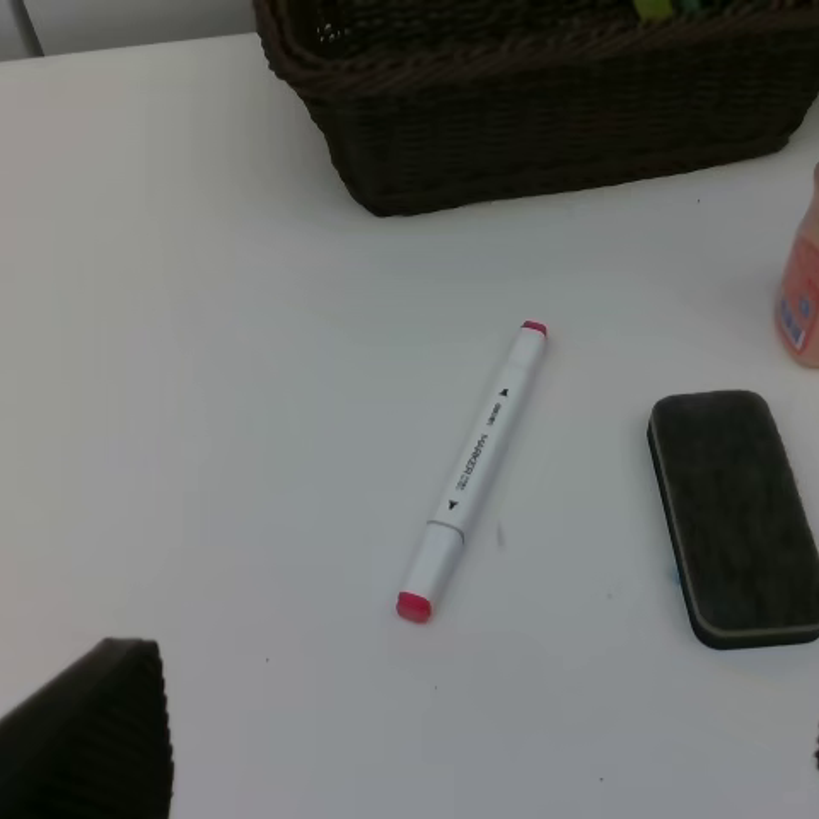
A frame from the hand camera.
After a vertical flip of this frame, where would the black felt eraser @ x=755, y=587 appear: left or right?
right

Want the black felt eraser farther from the image centre? Push it from which side, right or left?
left

